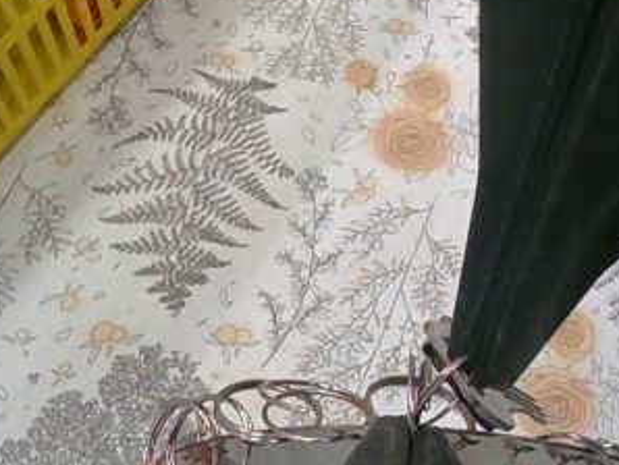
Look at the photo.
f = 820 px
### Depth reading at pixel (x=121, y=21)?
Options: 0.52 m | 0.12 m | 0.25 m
0.52 m

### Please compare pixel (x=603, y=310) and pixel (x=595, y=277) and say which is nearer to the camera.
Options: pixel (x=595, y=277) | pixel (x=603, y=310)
pixel (x=595, y=277)

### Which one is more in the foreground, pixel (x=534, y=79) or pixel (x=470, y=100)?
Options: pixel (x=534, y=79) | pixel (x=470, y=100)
pixel (x=534, y=79)

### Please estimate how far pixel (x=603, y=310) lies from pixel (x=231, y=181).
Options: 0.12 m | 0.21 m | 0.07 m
0.21 m

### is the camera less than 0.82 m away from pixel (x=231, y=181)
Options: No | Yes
Yes

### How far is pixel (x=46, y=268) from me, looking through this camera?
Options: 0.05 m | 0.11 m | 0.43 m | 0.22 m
0.43 m

